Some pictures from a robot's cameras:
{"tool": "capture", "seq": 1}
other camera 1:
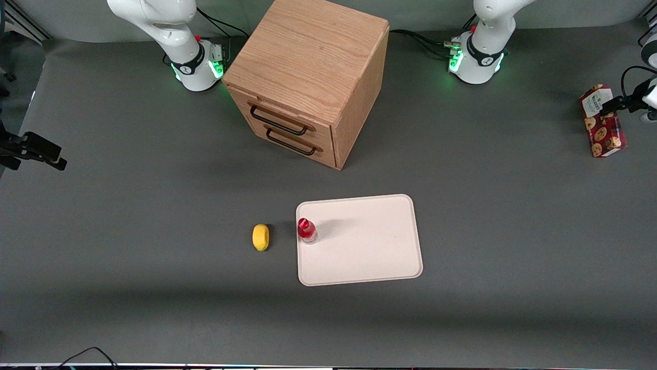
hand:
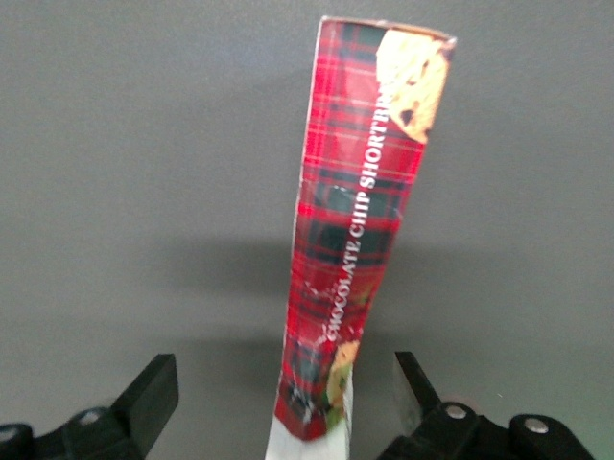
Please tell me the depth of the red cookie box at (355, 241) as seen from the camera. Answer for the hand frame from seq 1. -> 12.9cm.
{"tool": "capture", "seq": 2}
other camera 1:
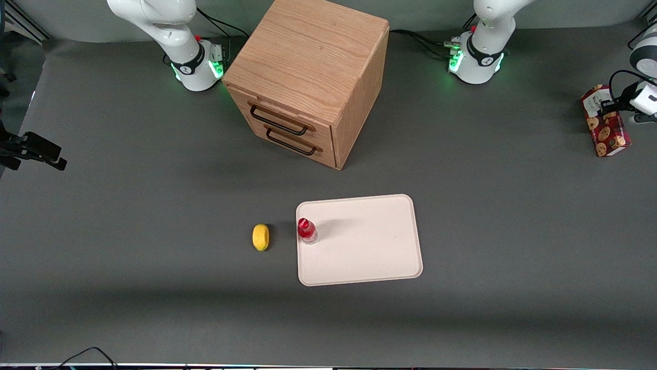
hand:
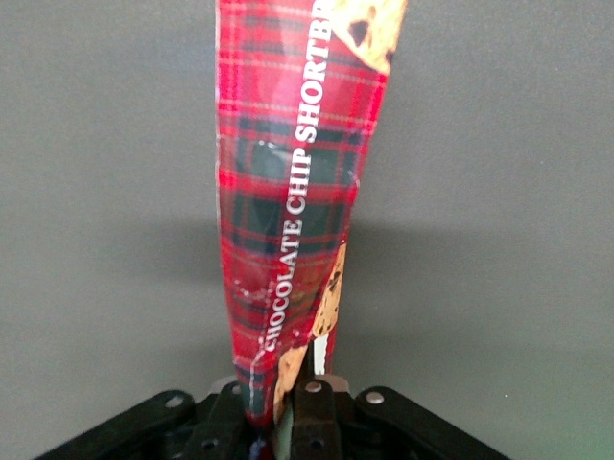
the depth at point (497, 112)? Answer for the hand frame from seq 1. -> 19.5cm.
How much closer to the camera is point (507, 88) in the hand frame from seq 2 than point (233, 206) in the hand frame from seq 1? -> 4.8cm.
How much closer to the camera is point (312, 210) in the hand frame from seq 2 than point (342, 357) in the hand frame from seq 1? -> 5.8cm.
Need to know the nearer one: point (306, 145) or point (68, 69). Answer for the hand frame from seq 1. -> Point (306, 145).
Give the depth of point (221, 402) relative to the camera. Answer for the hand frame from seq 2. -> 11.0cm.
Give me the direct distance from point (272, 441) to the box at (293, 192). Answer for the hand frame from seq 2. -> 7.8cm.
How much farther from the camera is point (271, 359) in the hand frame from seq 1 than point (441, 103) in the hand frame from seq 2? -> 7.4cm.
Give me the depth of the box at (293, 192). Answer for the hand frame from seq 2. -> 8.3cm.
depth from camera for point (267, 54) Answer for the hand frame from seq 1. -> 19.0cm.
